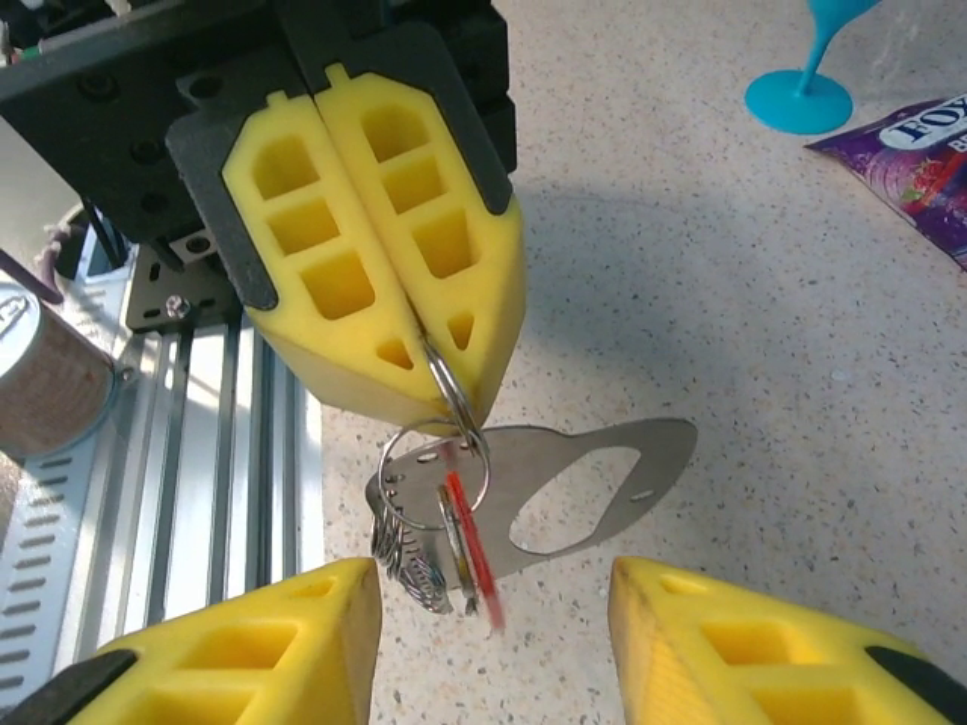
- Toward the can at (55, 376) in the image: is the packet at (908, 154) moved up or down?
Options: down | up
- down
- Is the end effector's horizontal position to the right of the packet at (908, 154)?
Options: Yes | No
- No
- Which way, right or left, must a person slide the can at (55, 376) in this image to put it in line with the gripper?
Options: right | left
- right
